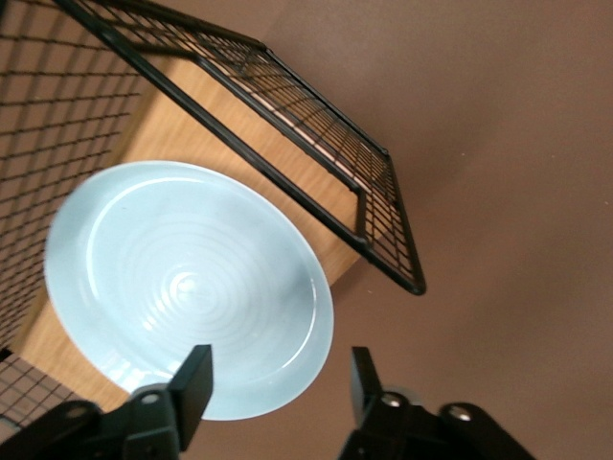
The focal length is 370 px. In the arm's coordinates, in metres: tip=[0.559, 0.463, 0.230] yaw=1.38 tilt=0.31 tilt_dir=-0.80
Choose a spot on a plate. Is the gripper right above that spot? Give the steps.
Plate: at (183, 288)
Going straight down, the gripper lands at: (308, 295)
Error right in the image ≈ -0.083 m
Error up in the image ≈ -0.007 m
Image right, in the arm's axes = (cos(yaw), sin(yaw)) = (cos(1.38), sin(1.38)) = (0.190, 0.982)
Image up, in the arm's axes = (-sin(yaw), cos(yaw)) = (-0.982, 0.190)
Move = error right × image right + error up × image up = -0.083 × (0.190, 0.982) + (-0.007) × (-0.982, 0.190) = (-0.009, -0.083) m
Target = tip + move = (0.559, 0.463) + (-0.009, -0.083) = (0.550, 0.380) m
Length of the move = √((-0.009)² + (-0.083)²) = 0.083 m
Lined up (within 0.02 m)? 0.083 ≥ 0.02, so no
